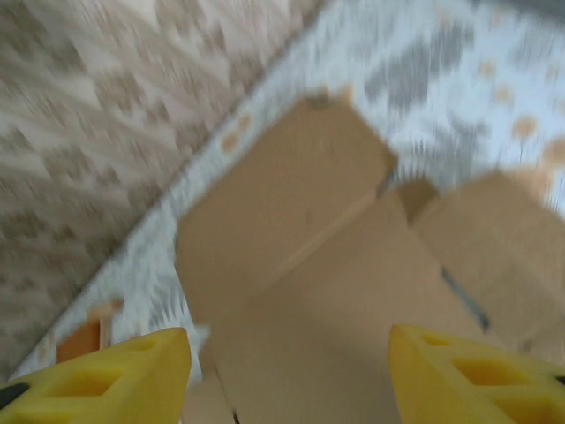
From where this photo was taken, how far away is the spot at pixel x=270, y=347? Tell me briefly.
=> 15.3 inches from the camera.
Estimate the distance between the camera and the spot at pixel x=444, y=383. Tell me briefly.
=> Looks like 2.5 inches.
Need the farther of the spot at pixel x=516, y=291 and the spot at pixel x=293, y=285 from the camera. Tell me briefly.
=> The spot at pixel x=293, y=285, it's more distant.
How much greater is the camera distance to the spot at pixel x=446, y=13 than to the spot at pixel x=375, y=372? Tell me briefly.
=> Estimated 3.1 inches.
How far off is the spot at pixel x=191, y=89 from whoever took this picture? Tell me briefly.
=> Somewhere near 21.2 inches.
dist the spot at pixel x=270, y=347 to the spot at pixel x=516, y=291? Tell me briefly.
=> roughly 9.9 inches
